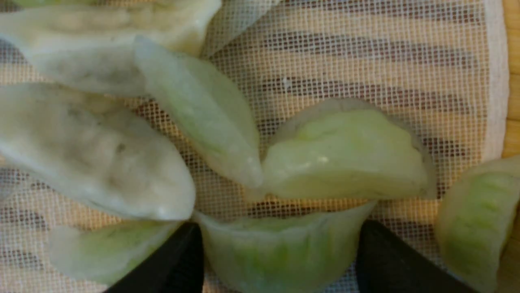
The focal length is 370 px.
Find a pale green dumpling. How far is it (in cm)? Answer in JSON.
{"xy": [273, 254], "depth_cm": 10.1}
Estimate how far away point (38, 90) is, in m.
0.10
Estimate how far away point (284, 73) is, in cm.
11.7
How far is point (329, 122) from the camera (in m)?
0.10
